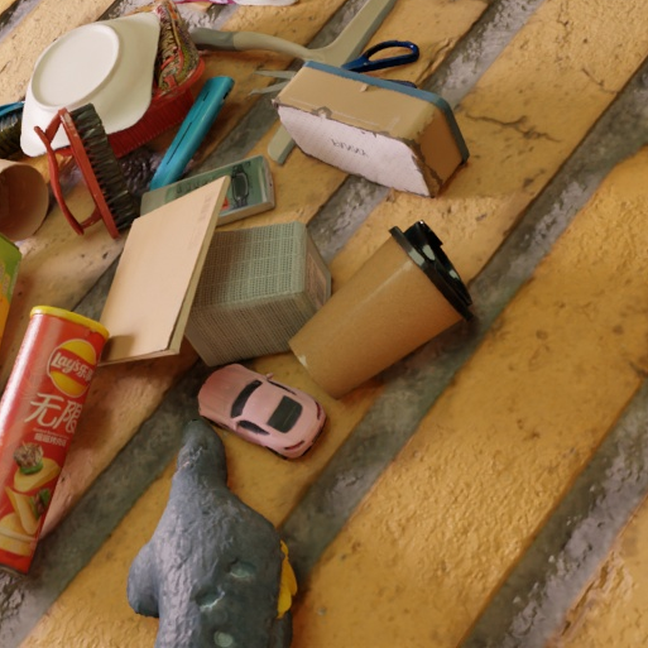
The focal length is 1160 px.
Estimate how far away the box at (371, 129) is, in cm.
103.3
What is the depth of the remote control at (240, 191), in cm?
111.6
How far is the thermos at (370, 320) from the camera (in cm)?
90.6
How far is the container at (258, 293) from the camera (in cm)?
97.5
